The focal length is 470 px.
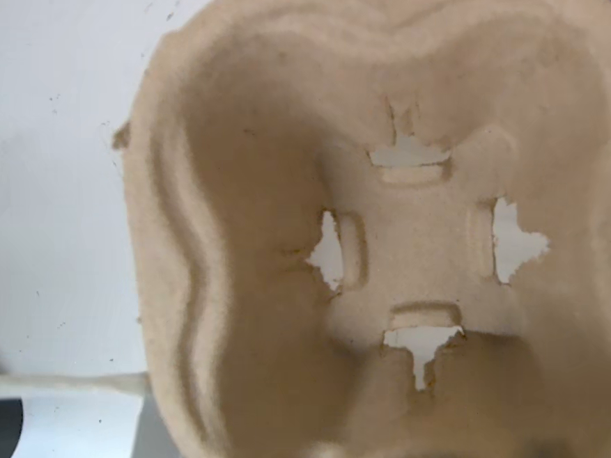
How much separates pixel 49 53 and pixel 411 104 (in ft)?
1.68

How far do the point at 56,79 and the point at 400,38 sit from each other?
1.637ft

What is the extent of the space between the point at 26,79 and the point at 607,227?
0.56 m

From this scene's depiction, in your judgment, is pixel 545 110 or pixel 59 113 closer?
pixel 545 110

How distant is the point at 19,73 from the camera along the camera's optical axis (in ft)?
1.74

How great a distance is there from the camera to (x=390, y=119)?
10.2 centimetres

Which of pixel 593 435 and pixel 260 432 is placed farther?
pixel 260 432

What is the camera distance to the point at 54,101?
1.670ft

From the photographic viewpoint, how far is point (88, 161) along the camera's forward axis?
48.2 centimetres

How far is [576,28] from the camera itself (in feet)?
0.24

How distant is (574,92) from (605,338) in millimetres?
44

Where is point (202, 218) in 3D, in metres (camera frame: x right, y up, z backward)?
(-0.018, 0.002, -0.097)

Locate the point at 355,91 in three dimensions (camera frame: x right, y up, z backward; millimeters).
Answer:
(11, 26, -97)

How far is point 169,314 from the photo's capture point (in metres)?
0.10

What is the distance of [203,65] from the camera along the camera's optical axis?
0.299 feet

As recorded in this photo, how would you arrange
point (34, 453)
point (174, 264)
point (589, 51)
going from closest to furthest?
point (589, 51) < point (174, 264) < point (34, 453)

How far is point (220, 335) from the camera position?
9.7cm

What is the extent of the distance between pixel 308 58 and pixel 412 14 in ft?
0.07

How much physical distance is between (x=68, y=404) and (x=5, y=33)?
1.117 feet

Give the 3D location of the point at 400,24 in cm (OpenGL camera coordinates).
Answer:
(1.7, 3.4, -8.4)

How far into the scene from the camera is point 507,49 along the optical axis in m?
0.08

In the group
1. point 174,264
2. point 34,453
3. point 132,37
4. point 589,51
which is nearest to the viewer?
point 589,51

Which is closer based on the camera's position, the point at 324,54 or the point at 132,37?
the point at 324,54
